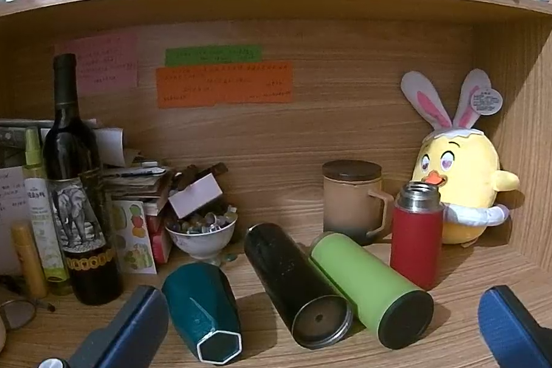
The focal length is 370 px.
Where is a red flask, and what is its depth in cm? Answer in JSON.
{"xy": [416, 221], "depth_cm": 41.1}
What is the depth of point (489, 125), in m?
0.586
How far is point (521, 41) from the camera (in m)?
0.473
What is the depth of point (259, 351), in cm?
33.8
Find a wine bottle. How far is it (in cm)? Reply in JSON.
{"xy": [72, 161], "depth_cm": 33.8}
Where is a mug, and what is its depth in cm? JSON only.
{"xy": [359, 210], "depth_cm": 54.3}
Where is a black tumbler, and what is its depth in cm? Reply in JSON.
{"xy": [315, 312], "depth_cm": 34.1}
